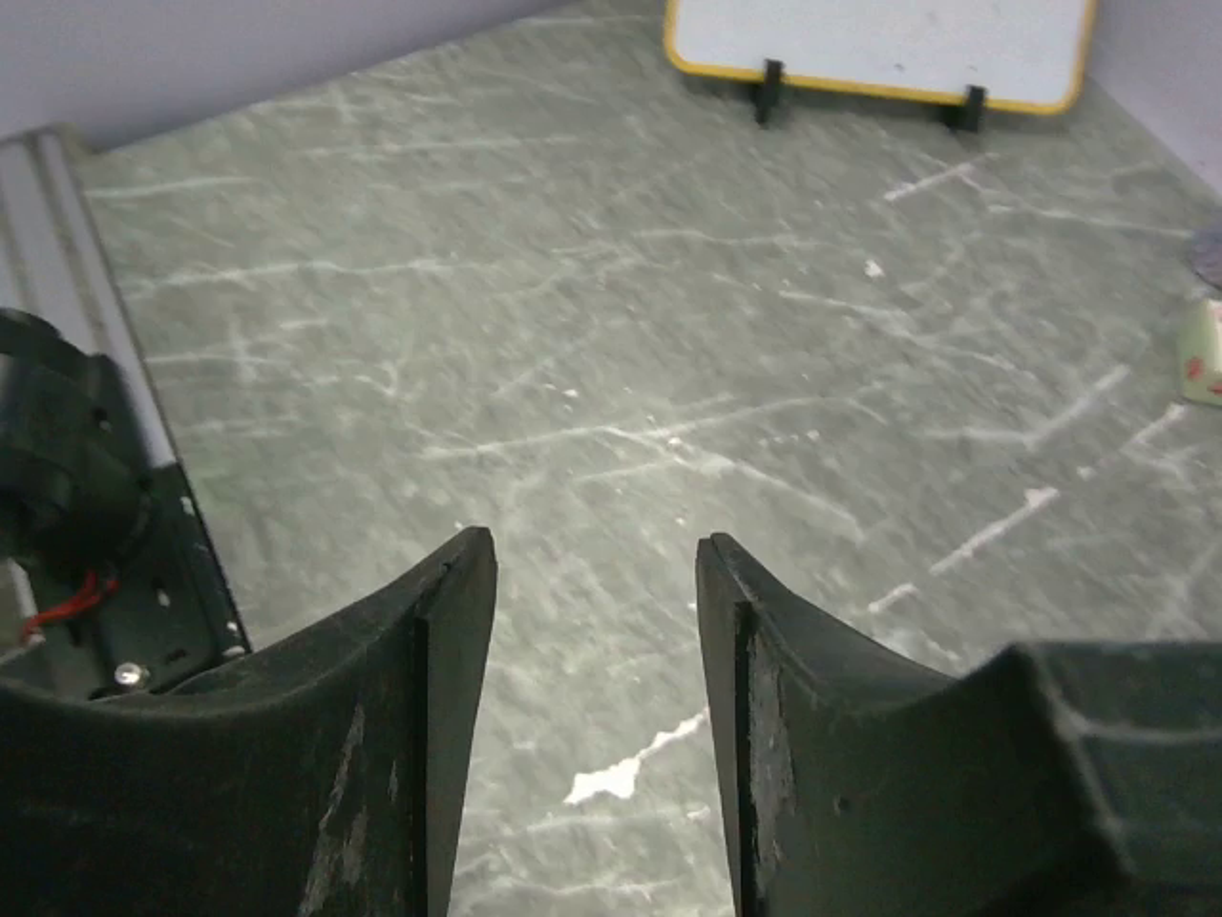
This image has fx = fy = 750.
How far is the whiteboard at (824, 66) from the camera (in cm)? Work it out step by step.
Actual size ≈ 29.2 cm
Edges: (674, 66), (1083, 66)
Apparent size = 1083 - 674 = 409 px
Depth = focal length * actual size / apparent size = 750 * 29.2 / 409 = 53.5 cm
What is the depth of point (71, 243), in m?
0.458
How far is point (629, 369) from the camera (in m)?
0.453
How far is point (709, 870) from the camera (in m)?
0.344
